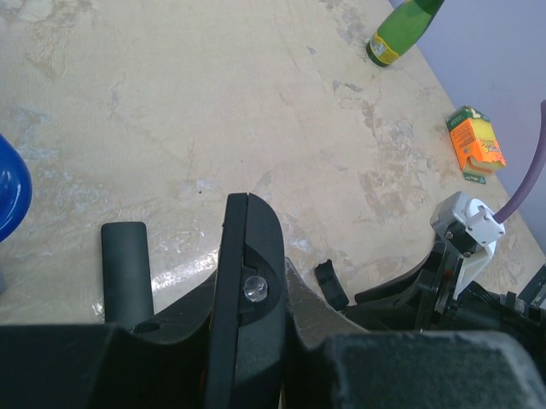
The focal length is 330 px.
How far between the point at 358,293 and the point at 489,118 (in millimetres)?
518

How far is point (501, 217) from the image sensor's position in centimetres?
23.7

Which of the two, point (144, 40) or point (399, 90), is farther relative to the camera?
point (399, 90)

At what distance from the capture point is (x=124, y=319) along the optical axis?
27.1 cm

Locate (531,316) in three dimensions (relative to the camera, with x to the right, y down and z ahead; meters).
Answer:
(0.204, 0.088, 0.265)

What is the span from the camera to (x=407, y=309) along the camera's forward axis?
30.0 cm

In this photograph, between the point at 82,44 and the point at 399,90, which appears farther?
the point at 399,90

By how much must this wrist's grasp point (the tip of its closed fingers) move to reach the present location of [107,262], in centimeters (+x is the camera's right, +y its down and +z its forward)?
(-13.8, 2.2, 13.3)

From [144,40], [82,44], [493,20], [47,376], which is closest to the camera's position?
[47,376]

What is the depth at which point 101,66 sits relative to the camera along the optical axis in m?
0.360

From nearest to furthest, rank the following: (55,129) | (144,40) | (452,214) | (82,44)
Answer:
(452,214) → (55,129) → (82,44) → (144,40)

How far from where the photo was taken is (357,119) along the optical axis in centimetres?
53.7

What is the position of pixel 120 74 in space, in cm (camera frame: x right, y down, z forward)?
(-17.6, -14.8, 36.7)

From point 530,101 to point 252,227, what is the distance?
0.787m

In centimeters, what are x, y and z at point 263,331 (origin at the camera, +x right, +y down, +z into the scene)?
(-0.3, 2.3, 6.1)

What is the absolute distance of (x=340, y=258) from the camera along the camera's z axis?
0.416 meters

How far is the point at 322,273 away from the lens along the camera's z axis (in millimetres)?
389

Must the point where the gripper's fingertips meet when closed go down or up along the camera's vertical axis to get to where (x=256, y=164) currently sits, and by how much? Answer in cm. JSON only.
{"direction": "up", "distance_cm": 7.7}

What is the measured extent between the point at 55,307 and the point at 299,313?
0.857 ft

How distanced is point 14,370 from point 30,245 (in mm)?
300

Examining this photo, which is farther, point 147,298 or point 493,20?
point 493,20

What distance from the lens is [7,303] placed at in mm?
249

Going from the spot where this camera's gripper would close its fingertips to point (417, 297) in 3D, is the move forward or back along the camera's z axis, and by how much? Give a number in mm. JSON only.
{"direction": "forward", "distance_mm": 138}

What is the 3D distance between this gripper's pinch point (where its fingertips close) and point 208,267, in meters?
0.199

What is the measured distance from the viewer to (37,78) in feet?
1.058

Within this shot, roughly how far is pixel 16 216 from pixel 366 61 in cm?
63.3

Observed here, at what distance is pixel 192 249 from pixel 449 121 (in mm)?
586
